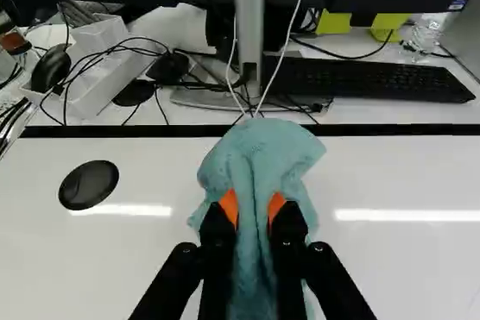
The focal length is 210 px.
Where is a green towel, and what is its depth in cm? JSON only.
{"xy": [263, 157], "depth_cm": 14.8}
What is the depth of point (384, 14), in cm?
39.9
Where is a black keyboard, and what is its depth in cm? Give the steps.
Position in the image: (301, 77)
Opposite edges: (276, 76), (461, 84)
Span in pixels = sqrt((461 - 276)^2 + (84 - 76)^2) = 185 px
Physical span: about 40.2 cm
Depth = focal length * physical span / span in pixels = 210 * 40.2 / 185 = 45.6 cm
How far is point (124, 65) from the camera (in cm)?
43.6
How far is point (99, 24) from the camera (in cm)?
43.5
